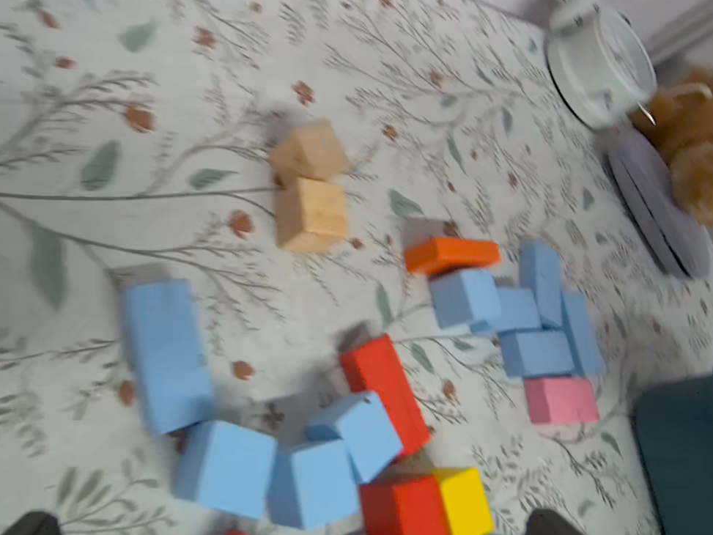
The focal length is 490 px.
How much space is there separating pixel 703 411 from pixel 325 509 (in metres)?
0.330

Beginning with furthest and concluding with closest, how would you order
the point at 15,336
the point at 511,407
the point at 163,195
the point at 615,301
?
the point at 615,301 → the point at 511,407 → the point at 163,195 → the point at 15,336

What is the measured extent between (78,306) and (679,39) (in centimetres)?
81.8

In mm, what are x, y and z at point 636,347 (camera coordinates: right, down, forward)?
(258, 70, 495)

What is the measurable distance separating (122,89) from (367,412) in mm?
205

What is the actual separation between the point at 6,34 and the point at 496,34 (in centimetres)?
46.3

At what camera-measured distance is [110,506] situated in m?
0.192

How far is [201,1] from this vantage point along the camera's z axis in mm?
302

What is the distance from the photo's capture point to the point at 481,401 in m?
0.344

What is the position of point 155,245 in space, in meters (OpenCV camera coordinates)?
(-0.102, -0.010, 0.237)

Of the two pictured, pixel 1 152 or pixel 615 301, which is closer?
pixel 1 152

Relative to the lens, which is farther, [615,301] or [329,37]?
[615,301]

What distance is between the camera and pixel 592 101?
56.6cm

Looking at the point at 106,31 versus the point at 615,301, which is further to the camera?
the point at 615,301

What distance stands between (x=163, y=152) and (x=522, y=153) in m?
0.348

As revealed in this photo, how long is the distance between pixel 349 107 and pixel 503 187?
0.544 ft

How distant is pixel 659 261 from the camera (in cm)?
57.5

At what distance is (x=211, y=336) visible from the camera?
24.1cm

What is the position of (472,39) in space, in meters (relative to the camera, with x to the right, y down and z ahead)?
(0.111, -0.212, 0.498)

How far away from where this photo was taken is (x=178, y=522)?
0.207 meters

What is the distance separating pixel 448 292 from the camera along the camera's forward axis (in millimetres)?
335

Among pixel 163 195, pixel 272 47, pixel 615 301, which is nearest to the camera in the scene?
pixel 163 195

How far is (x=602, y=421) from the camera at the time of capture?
423 millimetres
